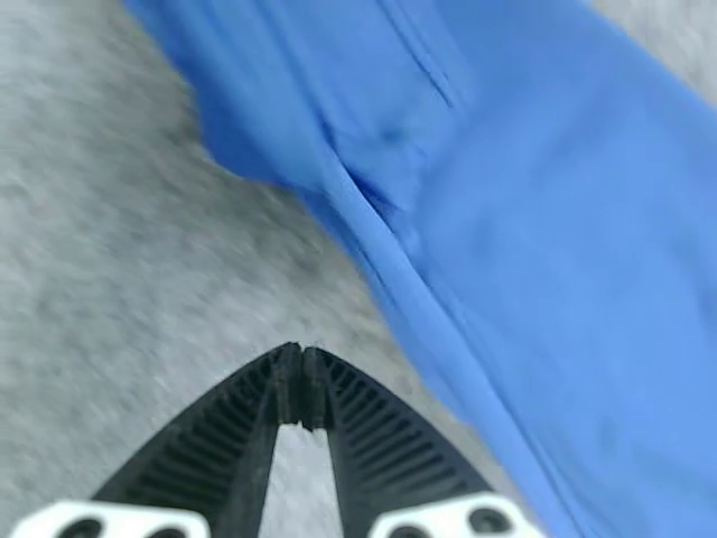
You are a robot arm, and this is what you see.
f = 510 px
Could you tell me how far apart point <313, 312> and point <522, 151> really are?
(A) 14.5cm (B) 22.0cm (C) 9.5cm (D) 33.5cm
(C) 9.5cm
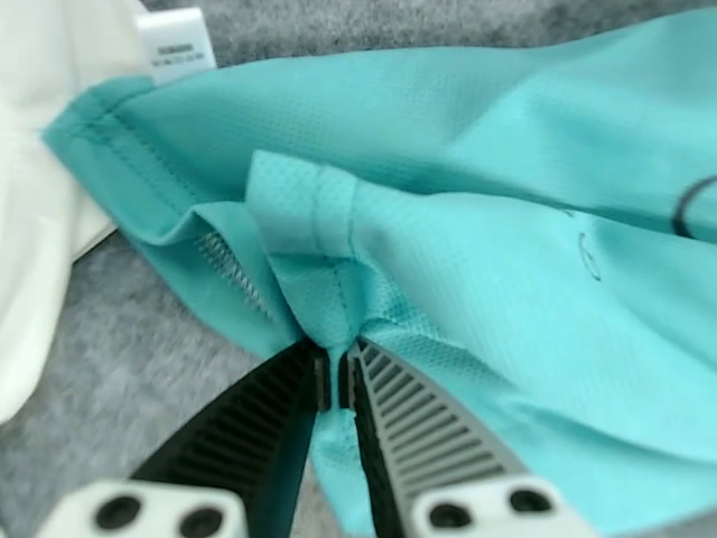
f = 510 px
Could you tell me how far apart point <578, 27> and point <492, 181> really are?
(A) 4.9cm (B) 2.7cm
(A) 4.9cm
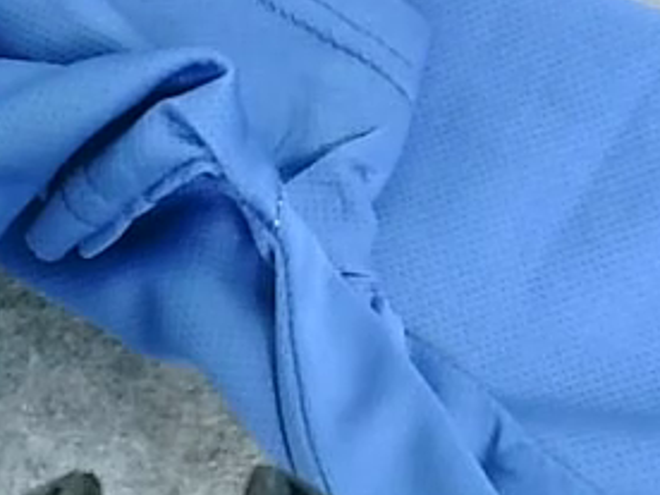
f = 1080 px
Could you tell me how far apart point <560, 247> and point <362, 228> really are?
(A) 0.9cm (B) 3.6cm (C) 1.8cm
(B) 3.6cm
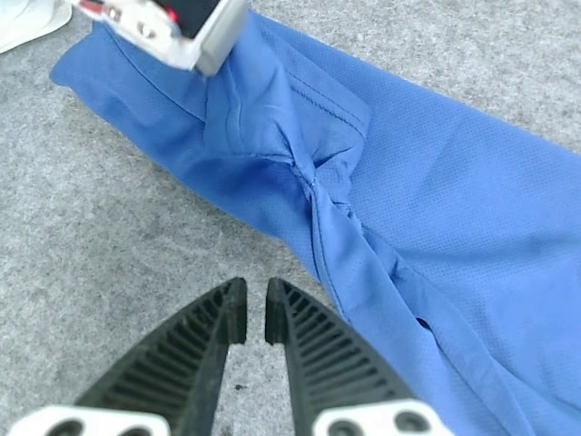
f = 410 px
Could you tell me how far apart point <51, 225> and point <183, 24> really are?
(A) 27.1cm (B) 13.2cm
(B) 13.2cm
